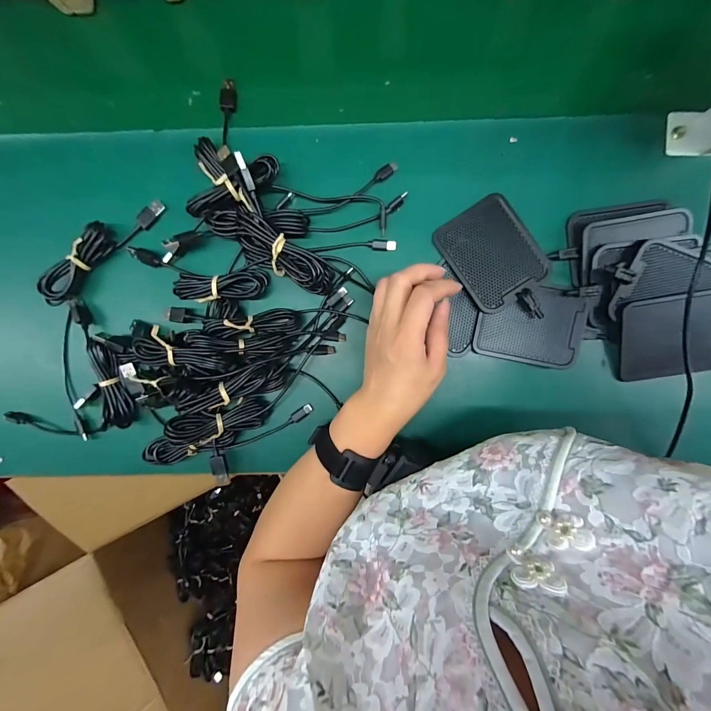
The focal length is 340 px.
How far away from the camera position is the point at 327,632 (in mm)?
197

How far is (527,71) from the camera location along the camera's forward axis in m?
0.395

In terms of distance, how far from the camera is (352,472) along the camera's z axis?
294 mm

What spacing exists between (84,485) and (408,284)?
826 millimetres

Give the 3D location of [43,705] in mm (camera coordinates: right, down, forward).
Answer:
(-540, 604, 591)

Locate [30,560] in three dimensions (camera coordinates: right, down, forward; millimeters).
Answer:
(-652, 412, 687)

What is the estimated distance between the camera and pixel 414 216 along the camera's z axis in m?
0.386

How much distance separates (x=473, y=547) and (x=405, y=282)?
18.8 centimetres

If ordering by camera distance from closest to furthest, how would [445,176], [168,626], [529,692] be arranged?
[529,692] < [445,176] < [168,626]

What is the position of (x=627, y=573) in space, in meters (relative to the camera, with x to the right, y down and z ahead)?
(0.128, 0.102, 0.161)

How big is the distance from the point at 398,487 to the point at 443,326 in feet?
0.446

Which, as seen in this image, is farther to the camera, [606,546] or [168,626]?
[168,626]

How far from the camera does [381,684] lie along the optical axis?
7.01 inches

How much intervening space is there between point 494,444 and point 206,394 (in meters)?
0.239

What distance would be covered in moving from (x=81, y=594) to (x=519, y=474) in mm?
819

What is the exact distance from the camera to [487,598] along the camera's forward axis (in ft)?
0.561

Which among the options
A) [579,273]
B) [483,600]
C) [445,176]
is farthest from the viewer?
[445,176]

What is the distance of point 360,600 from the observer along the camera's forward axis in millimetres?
215

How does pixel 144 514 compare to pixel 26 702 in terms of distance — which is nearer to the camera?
pixel 26 702

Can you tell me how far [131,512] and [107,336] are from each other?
26.55 inches

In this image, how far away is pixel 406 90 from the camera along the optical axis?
40.5 centimetres

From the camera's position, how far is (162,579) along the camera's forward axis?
787mm

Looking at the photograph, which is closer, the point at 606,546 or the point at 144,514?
the point at 606,546
